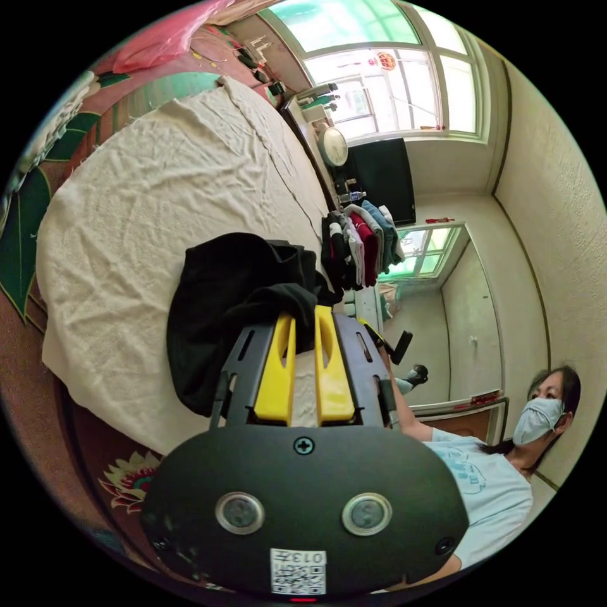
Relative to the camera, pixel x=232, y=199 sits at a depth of 306 mm.
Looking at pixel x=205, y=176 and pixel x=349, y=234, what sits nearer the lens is pixel x=205, y=176.
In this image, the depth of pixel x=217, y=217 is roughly 272 mm.
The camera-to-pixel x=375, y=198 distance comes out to 1554 mm.
